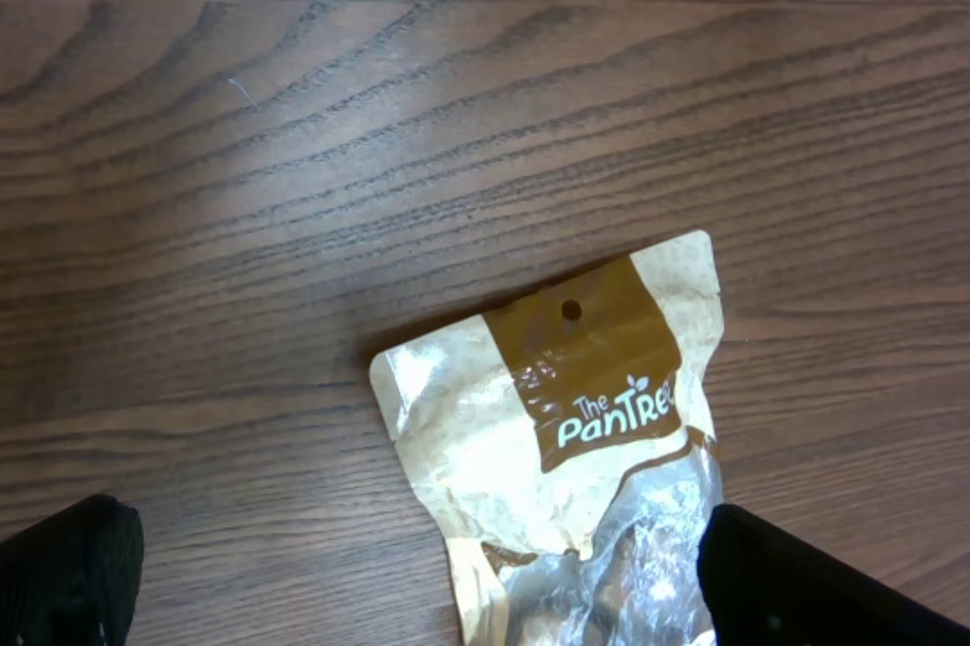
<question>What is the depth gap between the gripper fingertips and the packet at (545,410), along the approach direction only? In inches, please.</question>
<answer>3.5 inches</answer>
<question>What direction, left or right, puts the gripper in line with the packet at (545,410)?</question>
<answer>right</answer>
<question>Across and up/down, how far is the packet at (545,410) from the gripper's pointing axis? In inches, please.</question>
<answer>right: 1.7 inches; down: 1.5 inches</answer>
